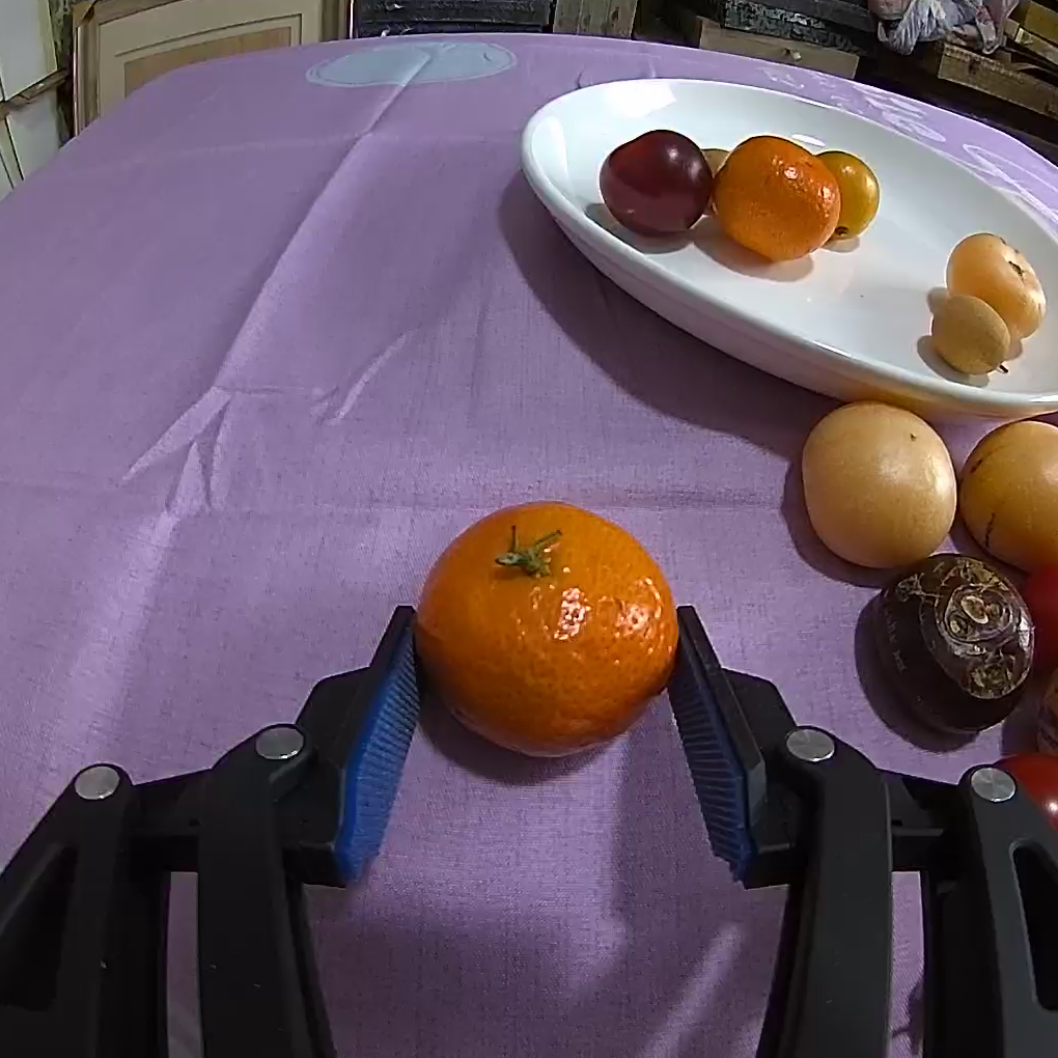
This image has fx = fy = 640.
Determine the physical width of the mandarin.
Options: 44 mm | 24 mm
44 mm
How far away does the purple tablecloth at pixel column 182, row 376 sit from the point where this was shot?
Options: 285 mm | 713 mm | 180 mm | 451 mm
180 mm
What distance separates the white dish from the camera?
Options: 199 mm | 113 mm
199 mm
